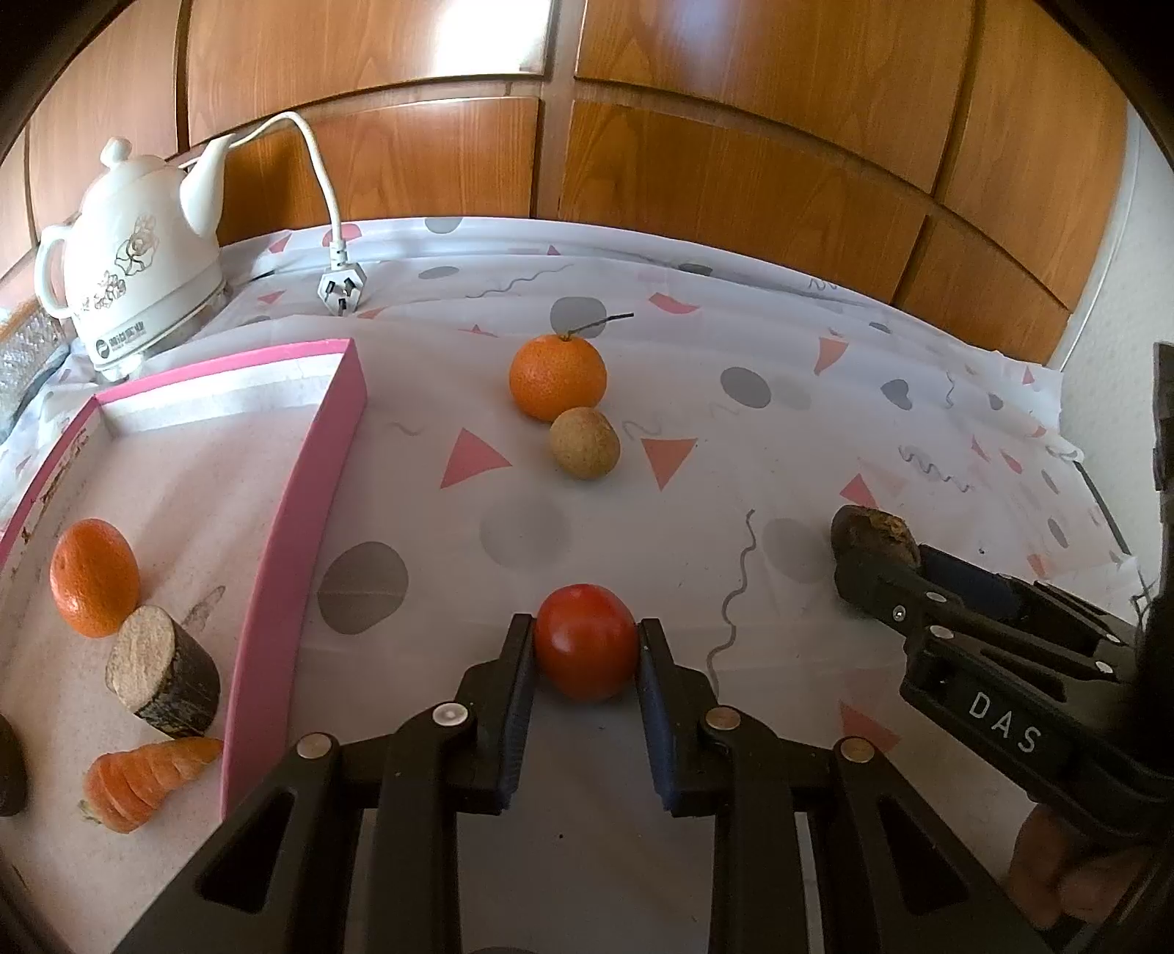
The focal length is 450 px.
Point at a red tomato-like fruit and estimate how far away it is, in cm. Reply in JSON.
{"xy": [585, 634], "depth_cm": 10.3}
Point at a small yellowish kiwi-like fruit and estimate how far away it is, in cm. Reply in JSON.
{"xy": [585, 445], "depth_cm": 15.3}
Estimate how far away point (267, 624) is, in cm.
8.5
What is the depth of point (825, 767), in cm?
6.4
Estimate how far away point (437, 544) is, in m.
0.14
